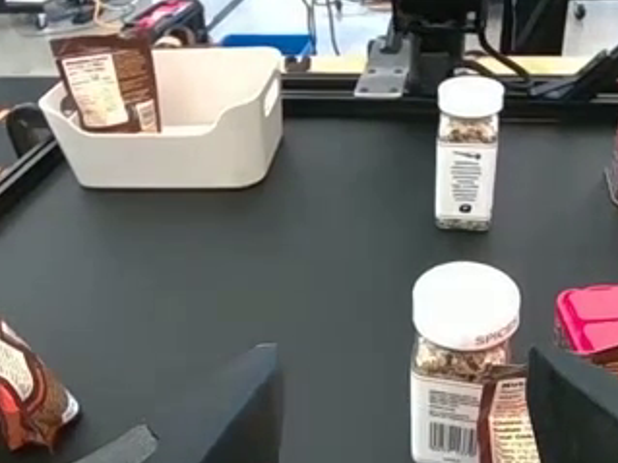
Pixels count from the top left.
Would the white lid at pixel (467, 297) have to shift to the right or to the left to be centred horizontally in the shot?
Left.
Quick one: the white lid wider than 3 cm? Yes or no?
Yes.
